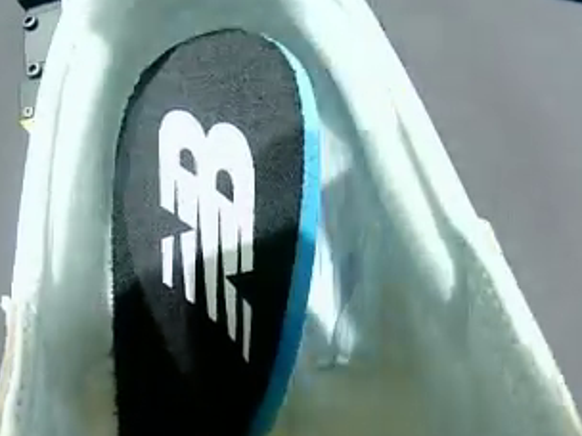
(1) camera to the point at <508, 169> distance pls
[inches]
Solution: Somewhere near 6.9 inches.
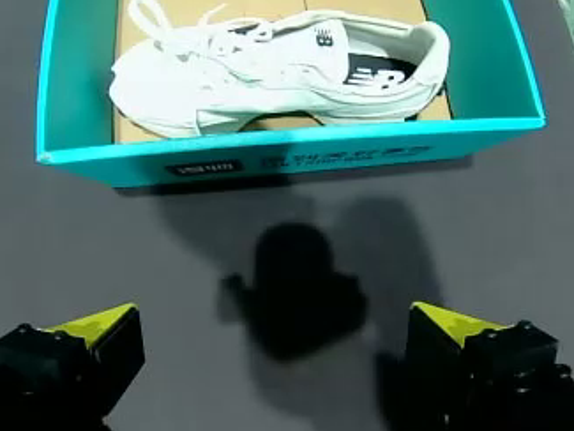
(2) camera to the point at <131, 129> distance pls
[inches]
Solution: Somewhere near 13.4 inches.
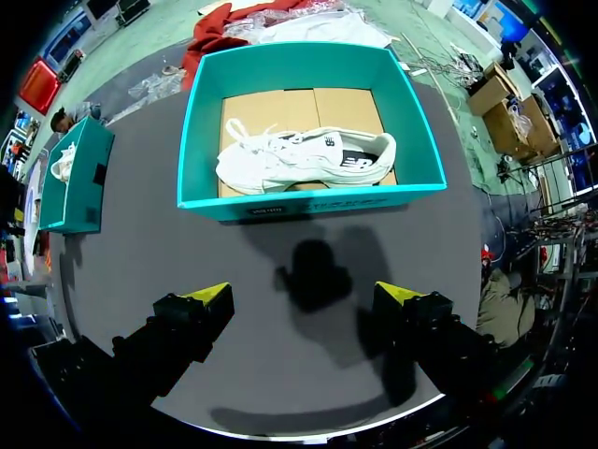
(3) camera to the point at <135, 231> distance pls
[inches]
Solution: Somewhere near 13.4 inches.
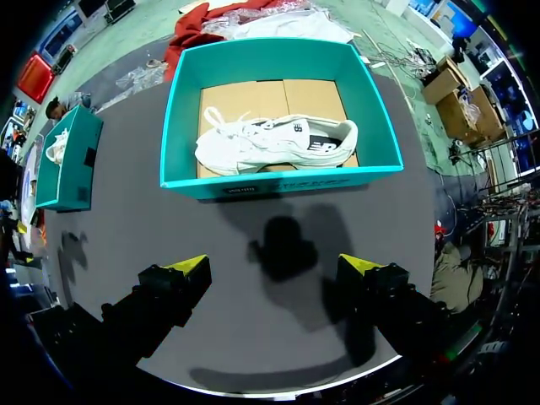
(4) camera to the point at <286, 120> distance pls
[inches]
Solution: Somewhere near 10.4 inches.
